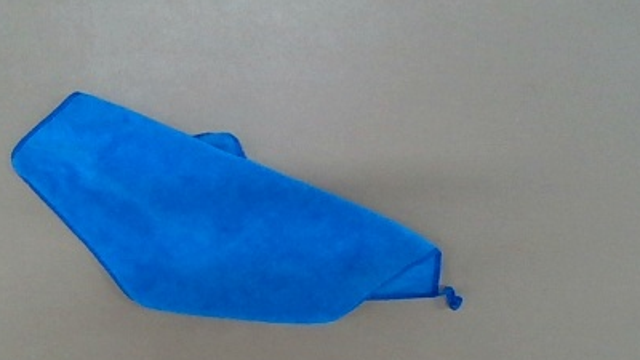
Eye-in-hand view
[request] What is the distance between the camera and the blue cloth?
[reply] Approx. 53.6 cm
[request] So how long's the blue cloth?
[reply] Approx. 39.2 cm
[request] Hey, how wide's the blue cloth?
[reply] Approx. 14.1 cm
